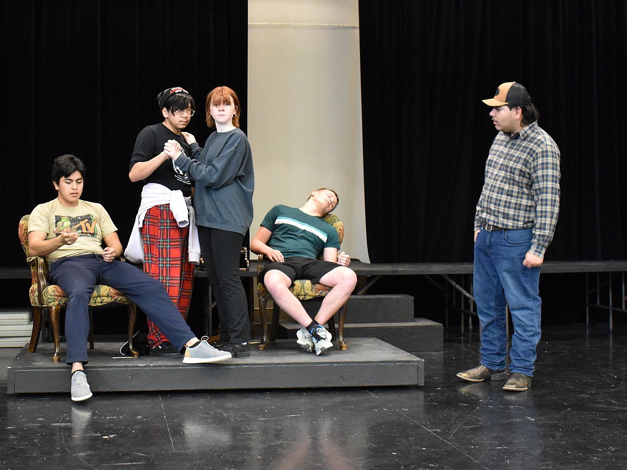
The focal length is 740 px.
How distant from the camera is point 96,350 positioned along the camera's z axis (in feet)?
13.0

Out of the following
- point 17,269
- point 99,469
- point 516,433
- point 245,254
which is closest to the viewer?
point 99,469

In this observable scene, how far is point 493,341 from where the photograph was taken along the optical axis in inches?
149

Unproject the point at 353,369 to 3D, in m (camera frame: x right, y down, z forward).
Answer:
(0.19, 0.66, 3.62)

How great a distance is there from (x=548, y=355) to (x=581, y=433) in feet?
6.51

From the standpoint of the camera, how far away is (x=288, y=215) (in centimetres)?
423

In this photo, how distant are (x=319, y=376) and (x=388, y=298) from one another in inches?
68.8

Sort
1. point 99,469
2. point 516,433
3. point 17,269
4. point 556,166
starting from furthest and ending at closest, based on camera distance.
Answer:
point 17,269, point 556,166, point 516,433, point 99,469

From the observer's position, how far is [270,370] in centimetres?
357

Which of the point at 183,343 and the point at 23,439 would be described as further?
the point at 183,343

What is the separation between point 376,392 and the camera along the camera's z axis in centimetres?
358

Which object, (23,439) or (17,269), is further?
(17,269)

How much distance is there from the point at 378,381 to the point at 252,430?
3.08 ft

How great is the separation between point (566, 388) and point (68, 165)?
2723 mm

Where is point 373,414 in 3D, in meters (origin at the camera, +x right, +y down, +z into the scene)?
(0.25, 0.76, 3.15)

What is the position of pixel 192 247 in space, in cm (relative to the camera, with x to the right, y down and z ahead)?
(-61, 6, 370)

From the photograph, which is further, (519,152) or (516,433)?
(519,152)

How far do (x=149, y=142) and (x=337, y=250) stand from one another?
4.18ft

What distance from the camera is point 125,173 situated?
5.93 m

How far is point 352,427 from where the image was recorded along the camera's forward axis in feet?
9.63

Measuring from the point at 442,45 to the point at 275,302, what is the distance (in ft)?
11.4

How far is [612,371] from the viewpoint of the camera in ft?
13.7

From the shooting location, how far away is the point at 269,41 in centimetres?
630
